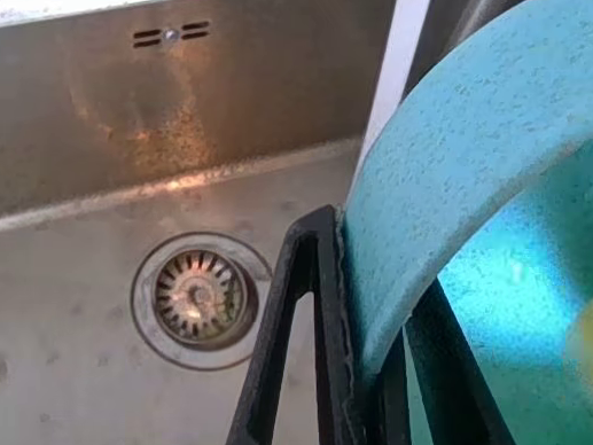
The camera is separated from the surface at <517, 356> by 17.8 centimetres.
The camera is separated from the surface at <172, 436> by 53.1 centimetres.
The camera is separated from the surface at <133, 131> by 53.8 centimetres.
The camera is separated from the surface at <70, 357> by 54.0 centimetres.
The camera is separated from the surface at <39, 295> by 55.5 centimetres.
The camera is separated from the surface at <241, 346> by 57.2 centimetres.
